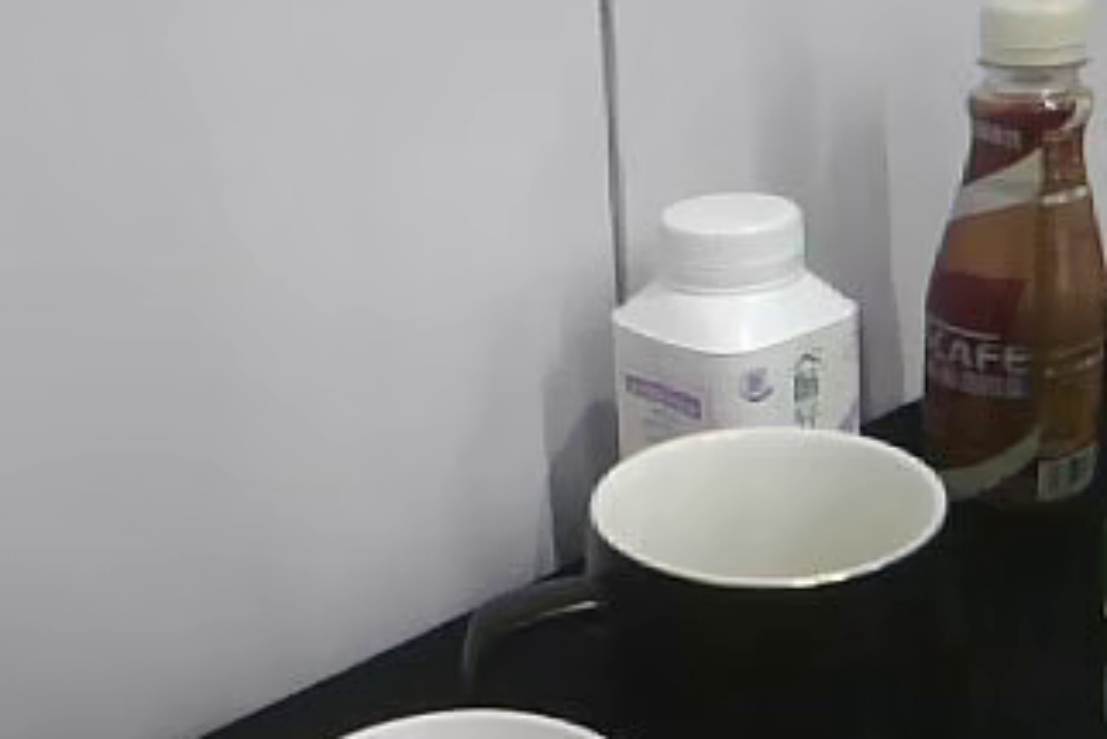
If the arm picks up the coffee bottle at pixel <1022, 242> and sets it down on the white bottle at pixel <730, 328>, is its sideways motion in the image leftward?
Answer:
yes
If the white bottle at pixel <730, 328> is dragged toward the coffee bottle at pixel <1022, 242>, which side of the white bottle at pixel <730, 328> trails, left or right?
Answer:
left
